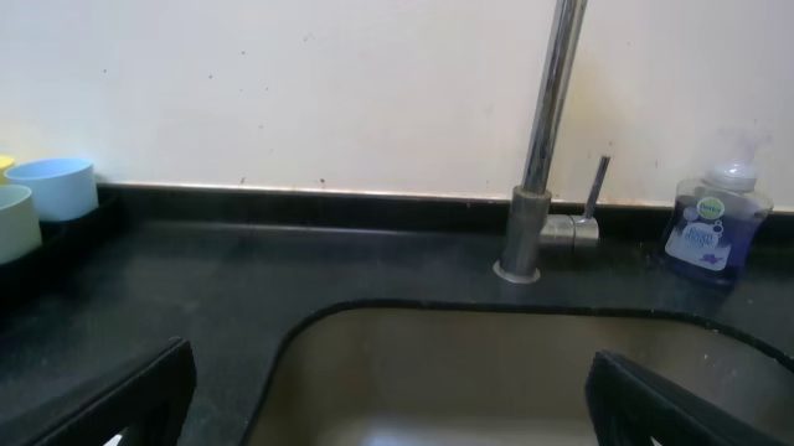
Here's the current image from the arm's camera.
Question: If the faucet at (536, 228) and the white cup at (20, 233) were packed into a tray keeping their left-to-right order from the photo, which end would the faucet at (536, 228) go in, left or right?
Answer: Right.

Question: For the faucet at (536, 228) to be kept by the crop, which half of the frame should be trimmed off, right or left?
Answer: Left.

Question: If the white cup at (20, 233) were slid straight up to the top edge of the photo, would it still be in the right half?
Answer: No.

